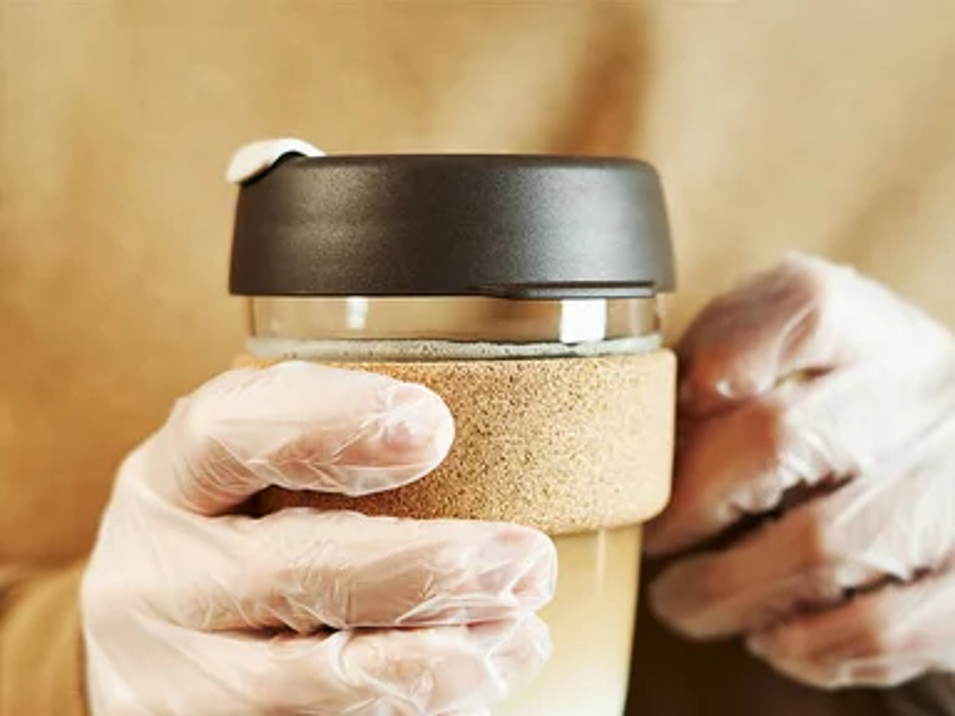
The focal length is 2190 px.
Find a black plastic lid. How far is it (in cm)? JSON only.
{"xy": [453, 229], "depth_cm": 41.2}
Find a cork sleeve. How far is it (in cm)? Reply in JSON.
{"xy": [538, 446], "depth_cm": 43.2}
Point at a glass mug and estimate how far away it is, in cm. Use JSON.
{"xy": [503, 371], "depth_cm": 42.5}
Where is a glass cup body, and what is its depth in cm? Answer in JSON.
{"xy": [588, 560], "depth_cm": 45.8}
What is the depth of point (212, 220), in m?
0.538
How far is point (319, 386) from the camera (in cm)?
42.4
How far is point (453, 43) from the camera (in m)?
0.545
